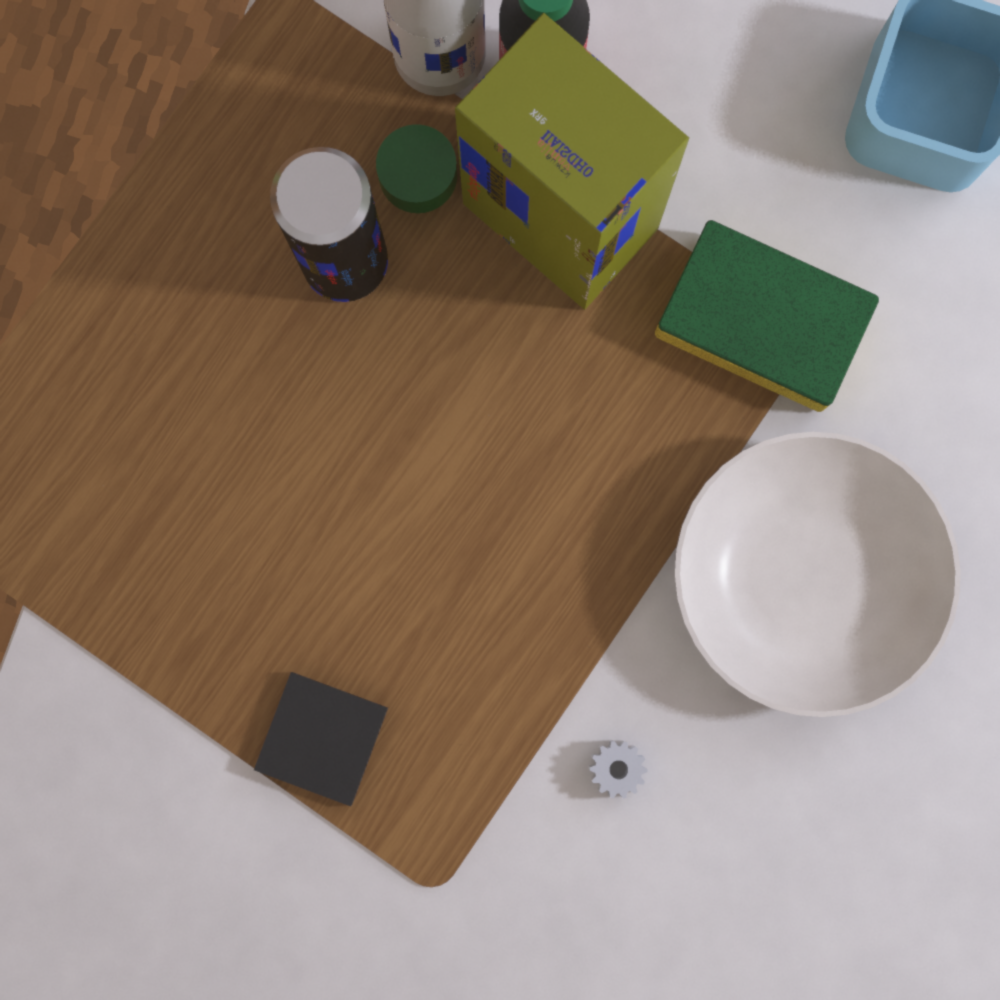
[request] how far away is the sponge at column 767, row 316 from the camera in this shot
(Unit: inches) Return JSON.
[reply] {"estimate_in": 36.0}
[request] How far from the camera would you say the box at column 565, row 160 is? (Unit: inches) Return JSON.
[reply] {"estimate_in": 30.9}
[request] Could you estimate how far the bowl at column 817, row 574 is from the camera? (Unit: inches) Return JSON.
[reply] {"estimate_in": 36.3}
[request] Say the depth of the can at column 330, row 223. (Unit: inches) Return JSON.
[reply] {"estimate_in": 32.0}
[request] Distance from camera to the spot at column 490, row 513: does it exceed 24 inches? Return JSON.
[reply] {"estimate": true}
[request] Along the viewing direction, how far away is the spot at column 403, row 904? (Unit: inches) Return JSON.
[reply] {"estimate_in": 35.6}
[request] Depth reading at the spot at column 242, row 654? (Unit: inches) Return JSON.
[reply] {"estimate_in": 36.2}
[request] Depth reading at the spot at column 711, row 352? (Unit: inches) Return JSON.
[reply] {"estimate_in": 36.0}
